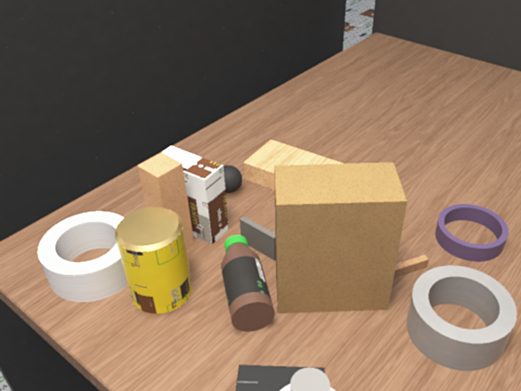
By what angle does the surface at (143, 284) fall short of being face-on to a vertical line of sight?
90°.
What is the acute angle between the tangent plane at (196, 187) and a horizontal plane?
90°.
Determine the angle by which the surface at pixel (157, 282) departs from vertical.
0°.
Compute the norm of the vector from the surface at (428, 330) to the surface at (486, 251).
18 centimetres.
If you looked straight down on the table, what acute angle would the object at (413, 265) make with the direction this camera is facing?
71°.
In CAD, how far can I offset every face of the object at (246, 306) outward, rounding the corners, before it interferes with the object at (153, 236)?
4 centimetres.
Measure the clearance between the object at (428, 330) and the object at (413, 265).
4 centimetres.
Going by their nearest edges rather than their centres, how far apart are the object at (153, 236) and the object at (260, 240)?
9 centimetres.
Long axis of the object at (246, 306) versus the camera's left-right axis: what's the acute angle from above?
79°.
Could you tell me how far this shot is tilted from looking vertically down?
52°.
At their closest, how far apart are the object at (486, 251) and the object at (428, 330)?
6 centimetres.
